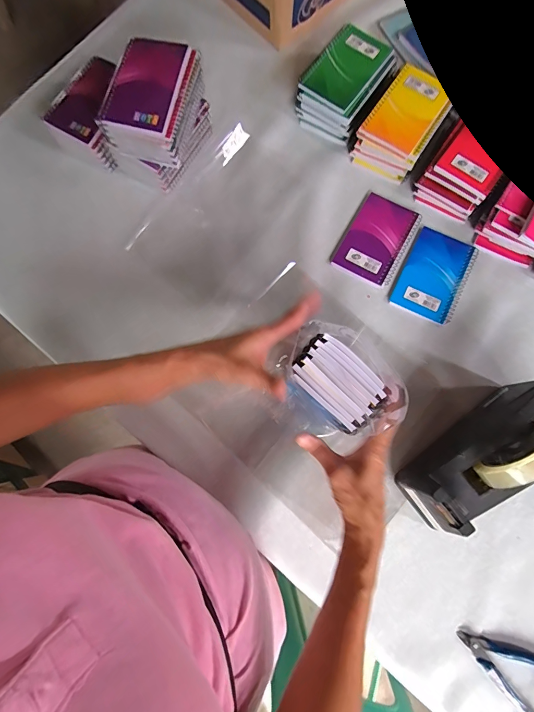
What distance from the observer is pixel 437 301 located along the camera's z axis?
1.688ft

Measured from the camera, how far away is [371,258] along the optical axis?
1.733 feet

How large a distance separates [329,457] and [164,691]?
0.745ft

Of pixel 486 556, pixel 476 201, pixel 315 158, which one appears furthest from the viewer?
pixel 315 158

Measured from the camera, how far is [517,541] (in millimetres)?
444

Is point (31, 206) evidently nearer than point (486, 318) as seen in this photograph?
No

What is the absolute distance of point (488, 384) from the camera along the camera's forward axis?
1.602 feet

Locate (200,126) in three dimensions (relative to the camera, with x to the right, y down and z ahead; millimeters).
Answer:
(-100, -345, 539)

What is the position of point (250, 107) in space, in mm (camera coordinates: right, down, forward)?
(-28, -407, 587)

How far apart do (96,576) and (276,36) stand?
0.763m

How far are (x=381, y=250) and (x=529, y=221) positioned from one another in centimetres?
19.3

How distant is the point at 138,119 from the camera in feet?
1.473

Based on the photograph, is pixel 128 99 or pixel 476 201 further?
pixel 476 201

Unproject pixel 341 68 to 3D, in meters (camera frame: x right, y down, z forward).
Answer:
(0.109, -0.423, 0.528)

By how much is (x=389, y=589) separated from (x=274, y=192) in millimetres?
567

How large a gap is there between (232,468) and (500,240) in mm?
499

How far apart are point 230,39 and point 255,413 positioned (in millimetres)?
651

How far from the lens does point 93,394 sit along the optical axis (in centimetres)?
33.3

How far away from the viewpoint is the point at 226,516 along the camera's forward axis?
1.281 ft

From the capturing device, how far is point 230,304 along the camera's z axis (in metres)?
0.518

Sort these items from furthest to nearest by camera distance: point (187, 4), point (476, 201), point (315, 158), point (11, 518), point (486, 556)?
point (187, 4) > point (315, 158) > point (476, 201) > point (486, 556) > point (11, 518)

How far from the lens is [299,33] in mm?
614

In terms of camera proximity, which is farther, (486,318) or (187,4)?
(187,4)
